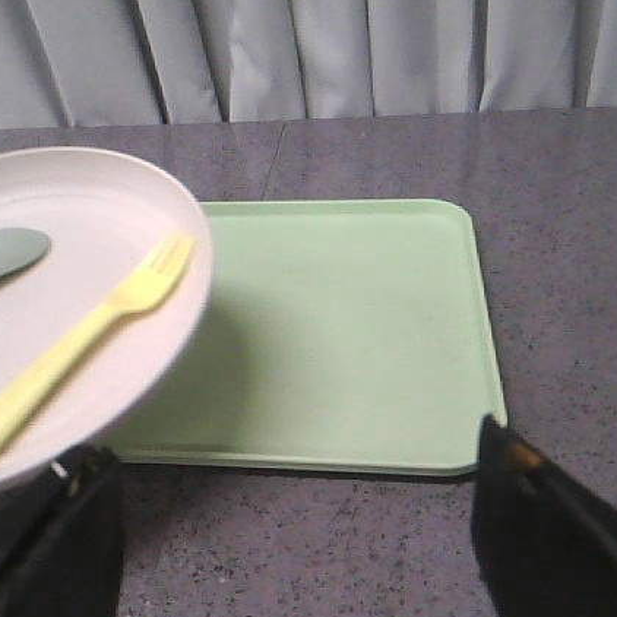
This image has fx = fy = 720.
* **the plate at (104, 205) side relative to gripper (left/right):** Left
* **the green tray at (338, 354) forward offset from fingertips along the approach axis:** 29.3 cm
* **the green tray lateral offset from jaws:** 3.1 cm to the right
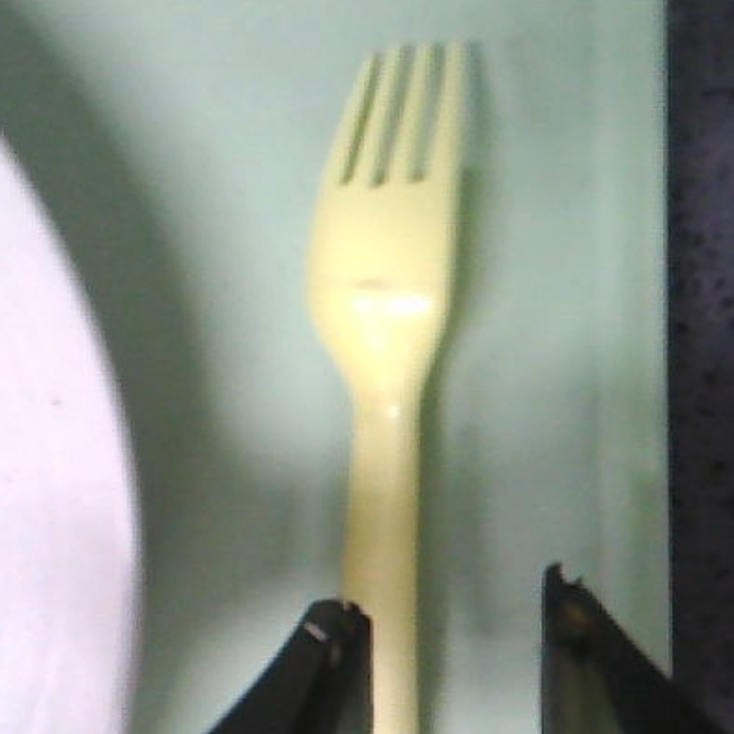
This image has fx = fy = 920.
* **the fork side relative to gripper (left/right):** Left
* **the fork forward offset from fingertips along the approach axis:** 5.3 cm
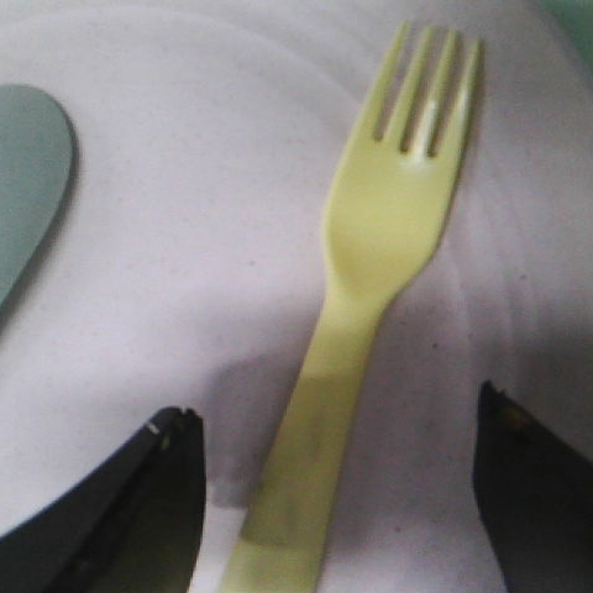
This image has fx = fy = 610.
* **the fork side relative to gripper (left/right):** Right
* **the grey-green spoon forward offset from fingertips along the approach axis:** 3.5 cm
